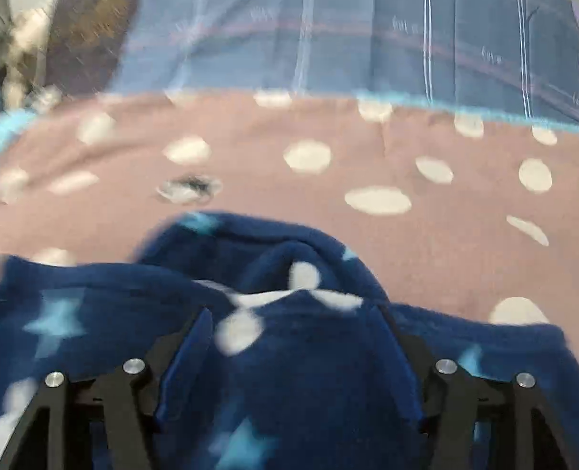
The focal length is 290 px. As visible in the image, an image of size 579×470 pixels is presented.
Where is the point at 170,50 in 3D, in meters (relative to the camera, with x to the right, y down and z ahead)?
(-0.323, -0.502, 0.632)

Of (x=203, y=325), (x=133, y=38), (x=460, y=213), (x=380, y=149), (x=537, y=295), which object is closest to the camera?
(x=203, y=325)

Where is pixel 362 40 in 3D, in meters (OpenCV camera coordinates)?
(0.170, -0.455, 0.561)

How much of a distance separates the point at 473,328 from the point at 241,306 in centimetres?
12.7

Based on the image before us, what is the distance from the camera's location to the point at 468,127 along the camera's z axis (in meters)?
0.475

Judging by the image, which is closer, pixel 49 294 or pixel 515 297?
pixel 49 294

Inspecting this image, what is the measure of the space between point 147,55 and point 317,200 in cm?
72.8

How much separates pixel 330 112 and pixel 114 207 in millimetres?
395

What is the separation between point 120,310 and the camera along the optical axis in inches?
5.30

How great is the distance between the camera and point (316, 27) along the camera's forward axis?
57.3cm

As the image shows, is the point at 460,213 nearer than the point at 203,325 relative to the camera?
No

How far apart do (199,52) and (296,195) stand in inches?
22.83

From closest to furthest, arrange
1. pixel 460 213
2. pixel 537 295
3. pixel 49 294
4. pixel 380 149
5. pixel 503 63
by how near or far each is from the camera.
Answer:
pixel 49 294 → pixel 537 295 → pixel 460 213 → pixel 380 149 → pixel 503 63

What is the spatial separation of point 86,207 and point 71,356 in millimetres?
218

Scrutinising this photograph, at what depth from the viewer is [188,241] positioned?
0.182 meters

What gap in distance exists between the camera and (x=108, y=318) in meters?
0.131

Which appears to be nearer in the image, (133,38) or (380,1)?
(380,1)

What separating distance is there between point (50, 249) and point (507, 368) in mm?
385

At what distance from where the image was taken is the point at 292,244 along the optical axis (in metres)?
0.183

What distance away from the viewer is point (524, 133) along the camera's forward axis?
437mm

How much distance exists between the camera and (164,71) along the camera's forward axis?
64.0 centimetres

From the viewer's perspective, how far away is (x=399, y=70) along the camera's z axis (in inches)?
22.31

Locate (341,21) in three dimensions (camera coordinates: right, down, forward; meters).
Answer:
(0.125, -0.512, 0.558)
